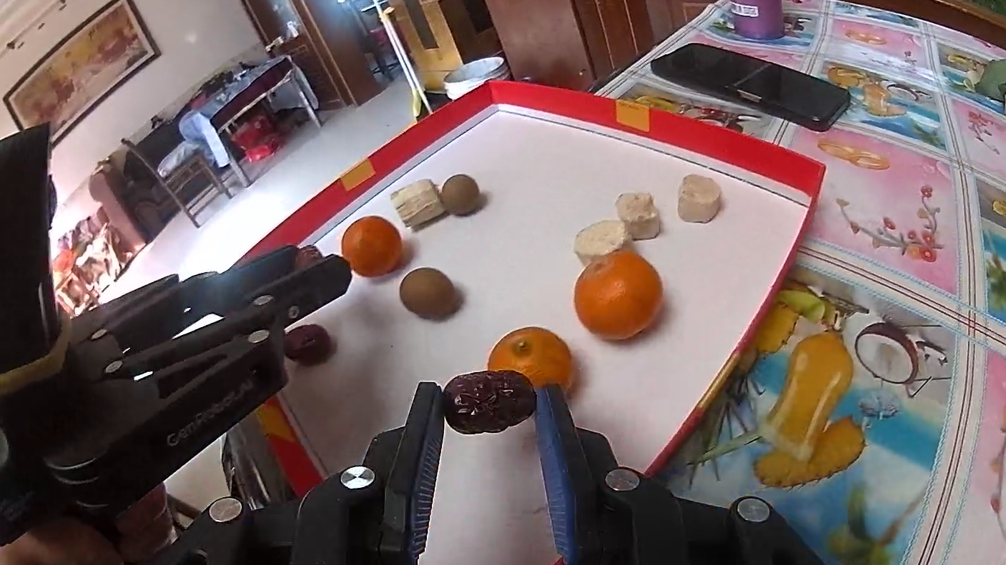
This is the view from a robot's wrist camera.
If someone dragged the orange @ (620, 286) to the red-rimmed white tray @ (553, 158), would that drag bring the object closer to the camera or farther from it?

farther

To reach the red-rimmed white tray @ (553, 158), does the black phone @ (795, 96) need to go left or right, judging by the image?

left

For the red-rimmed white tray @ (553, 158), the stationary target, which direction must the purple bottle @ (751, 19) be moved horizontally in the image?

left

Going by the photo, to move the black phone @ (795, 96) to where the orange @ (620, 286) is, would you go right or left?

left

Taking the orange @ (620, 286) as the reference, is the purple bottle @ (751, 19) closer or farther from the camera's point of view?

farther

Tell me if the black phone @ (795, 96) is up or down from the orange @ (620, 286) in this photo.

up

